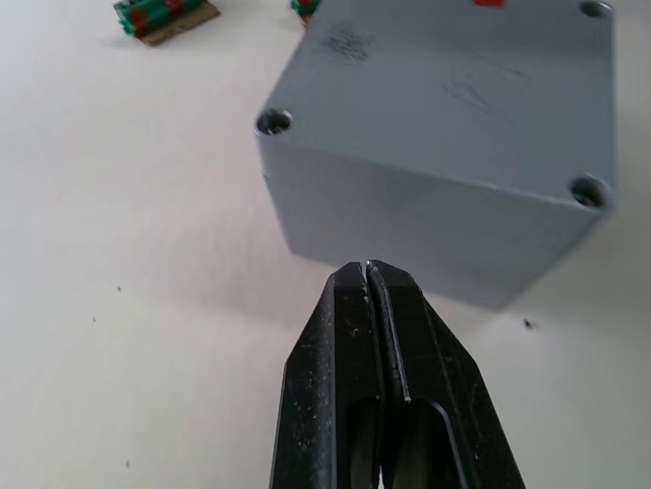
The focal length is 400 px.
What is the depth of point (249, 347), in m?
0.125
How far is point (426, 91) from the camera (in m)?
0.097
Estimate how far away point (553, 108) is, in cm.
9.2
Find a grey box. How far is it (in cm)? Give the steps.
Pixel: (434, 132)
Opposite edges: (260, 153), (612, 153)
Apparent span = 612 - 260 = 352 px
Real span ≈ 7.9 cm
Distance from the camera = focal length · real span / apparent span = 400 · 7.9 / 352 = 9.0 cm
